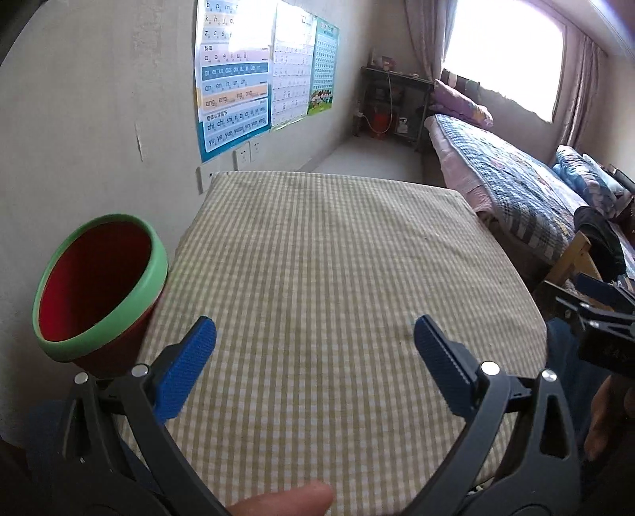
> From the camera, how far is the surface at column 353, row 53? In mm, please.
1447 millimeters
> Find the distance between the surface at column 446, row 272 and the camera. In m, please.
0.308 meters
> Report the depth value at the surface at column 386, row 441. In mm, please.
154 millimeters
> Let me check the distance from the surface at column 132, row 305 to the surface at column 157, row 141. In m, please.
0.453 meters
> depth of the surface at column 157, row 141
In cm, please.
45.2 centimeters
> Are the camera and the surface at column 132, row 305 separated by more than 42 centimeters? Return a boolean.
false
